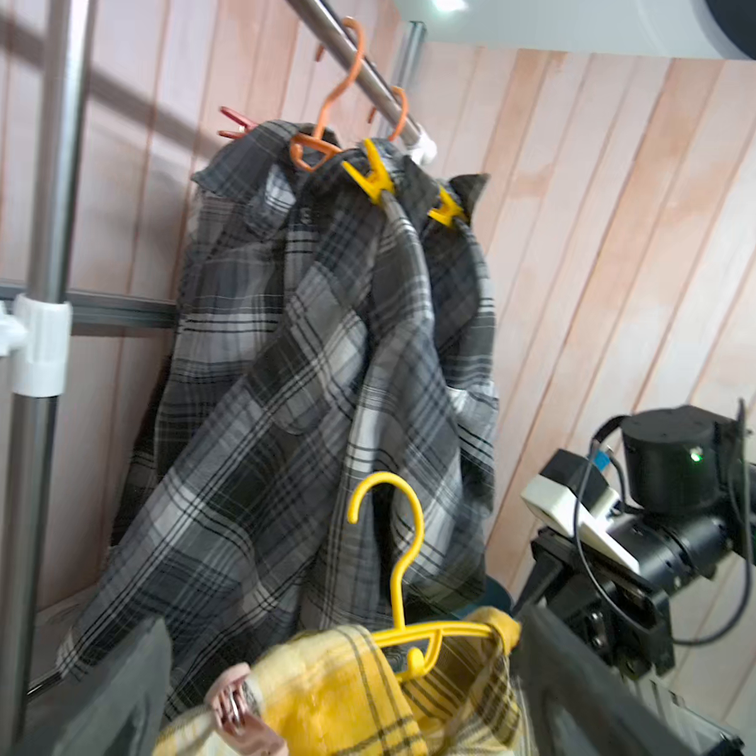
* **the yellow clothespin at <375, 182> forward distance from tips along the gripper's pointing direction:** 28 cm
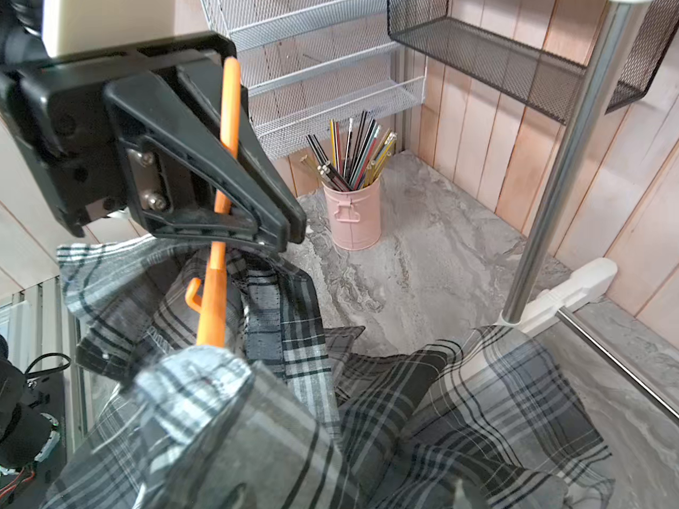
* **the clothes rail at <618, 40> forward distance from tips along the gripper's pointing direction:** 22 cm
